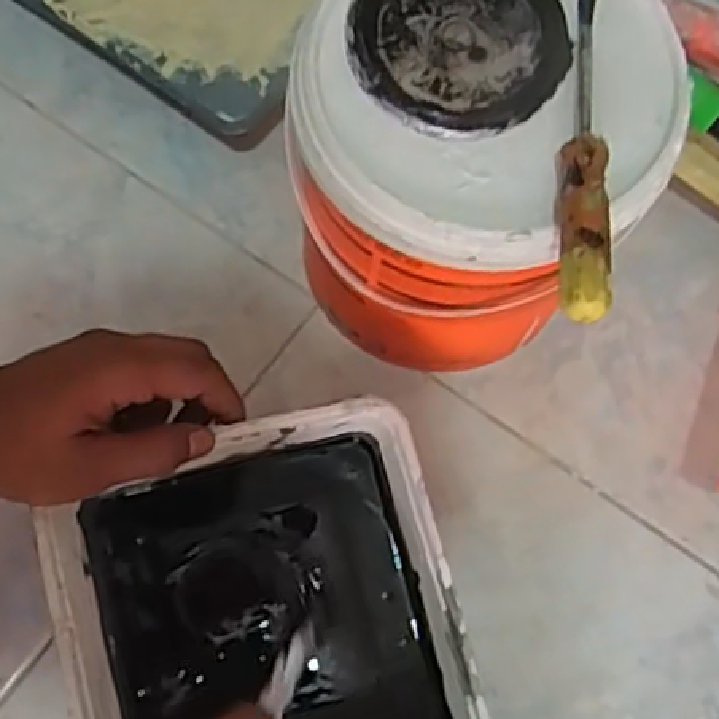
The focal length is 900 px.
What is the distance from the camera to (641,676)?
20.55 inches

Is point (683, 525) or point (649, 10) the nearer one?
point (649, 10)

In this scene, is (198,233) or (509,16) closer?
(509,16)

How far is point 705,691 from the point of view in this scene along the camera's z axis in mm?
522

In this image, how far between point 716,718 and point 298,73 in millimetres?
418

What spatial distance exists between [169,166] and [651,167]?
34.5cm

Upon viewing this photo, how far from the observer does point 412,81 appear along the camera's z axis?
0.416 metres

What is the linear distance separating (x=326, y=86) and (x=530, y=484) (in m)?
0.272

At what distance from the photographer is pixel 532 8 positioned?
0.432 meters

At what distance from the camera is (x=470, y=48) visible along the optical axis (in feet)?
1.394

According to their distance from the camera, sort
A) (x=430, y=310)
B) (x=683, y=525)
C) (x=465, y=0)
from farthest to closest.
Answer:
(x=683, y=525) > (x=430, y=310) > (x=465, y=0)

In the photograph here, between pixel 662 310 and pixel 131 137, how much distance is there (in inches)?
14.97

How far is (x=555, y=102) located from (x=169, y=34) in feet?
0.998

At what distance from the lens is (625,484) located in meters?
0.557

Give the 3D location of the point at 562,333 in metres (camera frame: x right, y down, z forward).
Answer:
(0.129, -0.017, 0.587)

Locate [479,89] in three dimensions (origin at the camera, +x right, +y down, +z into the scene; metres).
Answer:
(0.054, -0.123, 0.418)

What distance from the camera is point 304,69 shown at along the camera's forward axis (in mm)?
421

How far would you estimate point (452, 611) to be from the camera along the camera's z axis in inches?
17.95

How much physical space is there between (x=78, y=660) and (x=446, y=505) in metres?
0.226

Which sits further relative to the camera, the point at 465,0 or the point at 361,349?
the point at 361,349

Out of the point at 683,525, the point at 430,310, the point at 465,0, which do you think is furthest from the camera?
the point at 683,525

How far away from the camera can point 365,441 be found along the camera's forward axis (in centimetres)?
51.7

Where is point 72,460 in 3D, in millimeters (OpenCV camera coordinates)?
(-136, 48, 418)
